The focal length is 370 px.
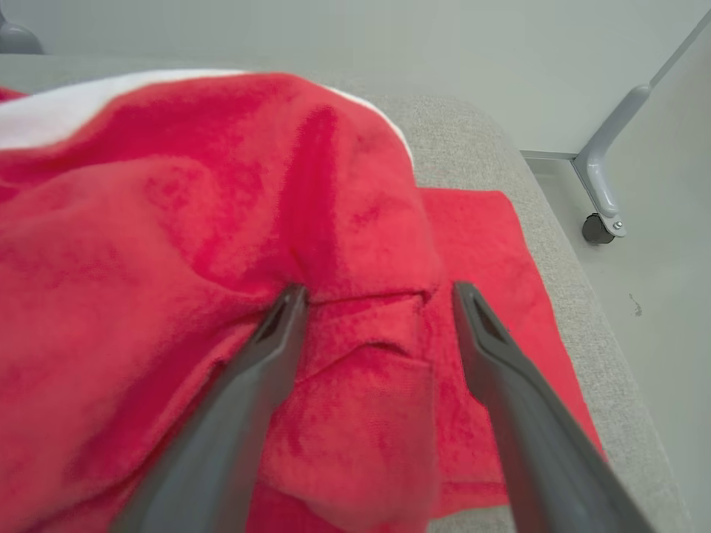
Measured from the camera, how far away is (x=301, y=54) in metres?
0.508

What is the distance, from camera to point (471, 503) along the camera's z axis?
12.5cm

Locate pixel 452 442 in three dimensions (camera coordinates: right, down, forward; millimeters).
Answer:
(34, 61, 125)

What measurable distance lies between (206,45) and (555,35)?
51.2 centimetres

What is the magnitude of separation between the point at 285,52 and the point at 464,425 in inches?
20.96

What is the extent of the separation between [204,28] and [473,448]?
55.2 cm

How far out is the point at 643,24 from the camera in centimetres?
53.7

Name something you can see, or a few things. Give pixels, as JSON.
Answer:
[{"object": "garment", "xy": [114, 223]}, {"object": "grey padded table", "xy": [469, 141]}, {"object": "caster leg", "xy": [602, 200]}]

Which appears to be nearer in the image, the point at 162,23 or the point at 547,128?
the point at 162,23

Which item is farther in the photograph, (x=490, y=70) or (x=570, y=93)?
(x=570, y=93)

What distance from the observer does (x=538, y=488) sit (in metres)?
0.057

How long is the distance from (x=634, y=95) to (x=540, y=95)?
0.205 m

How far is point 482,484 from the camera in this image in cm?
12.3

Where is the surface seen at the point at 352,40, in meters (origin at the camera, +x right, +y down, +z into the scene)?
(-0.003, -0.315, 0.501)

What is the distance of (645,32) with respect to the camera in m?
0.551

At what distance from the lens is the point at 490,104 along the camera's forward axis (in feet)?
2.051

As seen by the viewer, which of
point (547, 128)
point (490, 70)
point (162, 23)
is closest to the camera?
point (162, 23)

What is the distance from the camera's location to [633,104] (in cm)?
66.8
